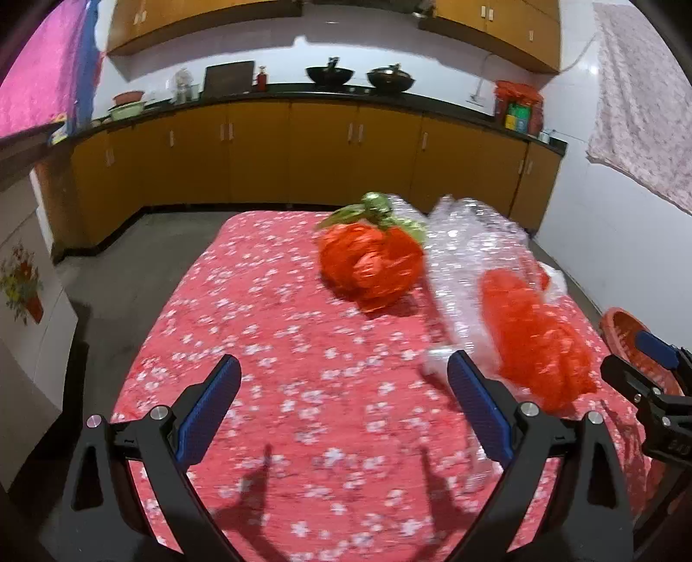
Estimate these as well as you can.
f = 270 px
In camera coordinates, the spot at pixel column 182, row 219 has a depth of 1.52 m.
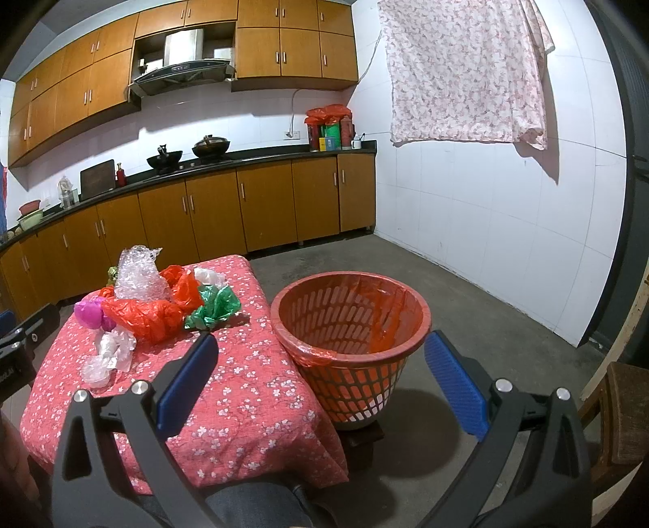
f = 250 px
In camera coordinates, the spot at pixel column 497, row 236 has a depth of 1.14 m.
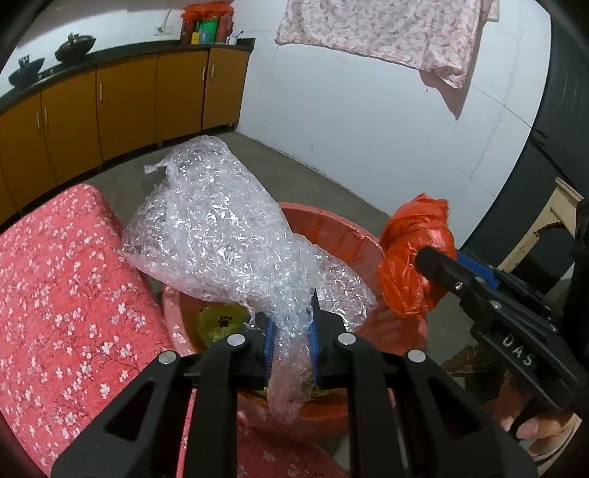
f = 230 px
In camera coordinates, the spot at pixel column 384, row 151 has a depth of 1.15 m.
